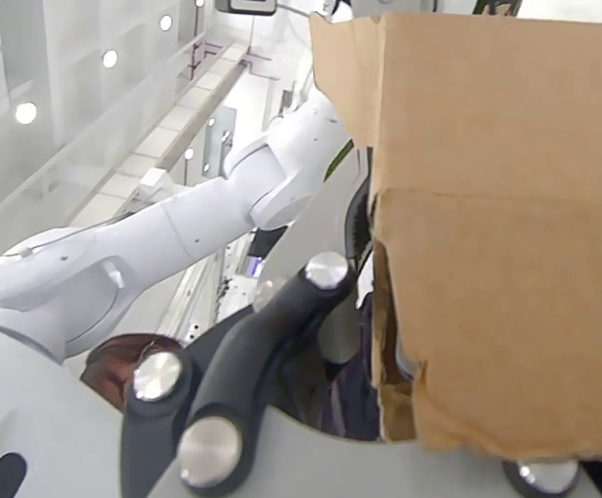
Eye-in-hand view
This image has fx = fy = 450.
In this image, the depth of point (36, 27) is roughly 15.0ft.
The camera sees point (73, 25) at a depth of 16.6ft.
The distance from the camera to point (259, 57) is 21.3ft.
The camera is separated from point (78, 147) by 19.2ft.
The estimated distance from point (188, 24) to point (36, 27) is 9.0ft.
